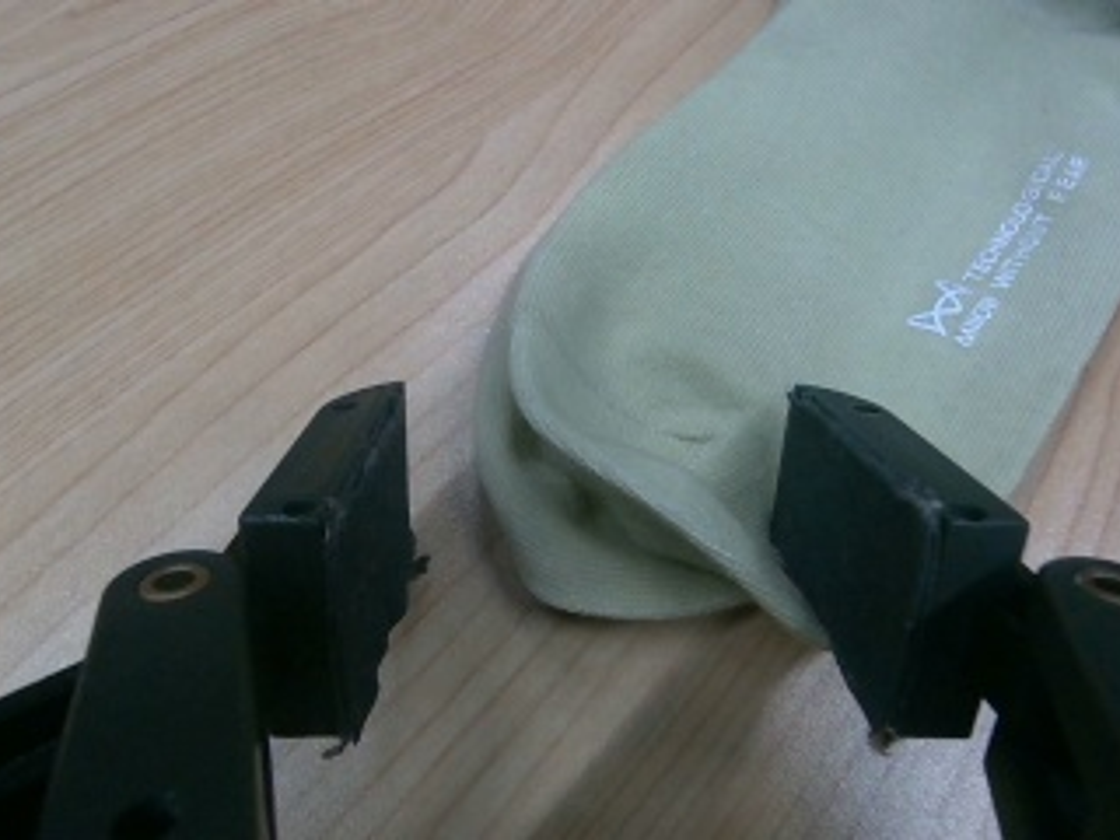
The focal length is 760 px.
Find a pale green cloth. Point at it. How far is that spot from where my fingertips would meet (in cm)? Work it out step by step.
Where the fingertips would meet: at (590, 471), depth: about 11.4 cm
Pale green cloth: at (862, 232), depth: about 11.4 cm
Ahead = object depth - fingertip depth = 11.4 - 11.4 = 0.0 cm
Right of the fingertips: about 4.1 cm
Down from the fingertips: about -3.6 cm
Distance = sqrt(ahead^2 + right^2 + down^2) = sqrt(0.0^2 + 4.1^2 + (-3.6)^2) = 5.5 cm
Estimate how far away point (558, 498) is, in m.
0.09
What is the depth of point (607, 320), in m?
0.10
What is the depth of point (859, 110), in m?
0.13
